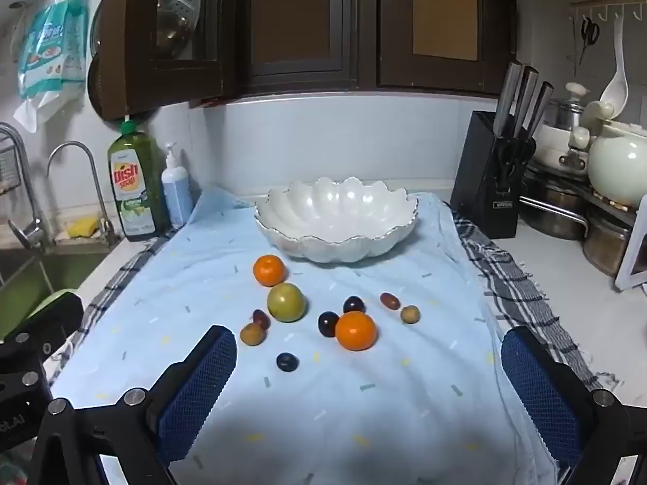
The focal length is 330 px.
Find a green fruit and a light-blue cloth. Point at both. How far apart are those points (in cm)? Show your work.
Green fruit: at (286, 302), depth ~ 36.9 cm
Light-blue cloth: at (409, 442), depth ~ 23.2 cm
Difference across the image ~ 16.3 cm
Depth difference = 36.9 - 23.2 = 13.7 cm
Straight-line distance = sqrt(difference across the image**2 + depth difference**2) = sqrt(16.3**2 + 13.7**2) = 21.3 cm
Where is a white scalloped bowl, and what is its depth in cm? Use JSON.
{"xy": [327, 221], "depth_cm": 63.5}
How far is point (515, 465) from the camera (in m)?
0.198
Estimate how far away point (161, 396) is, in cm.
6.4
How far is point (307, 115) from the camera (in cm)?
63.1
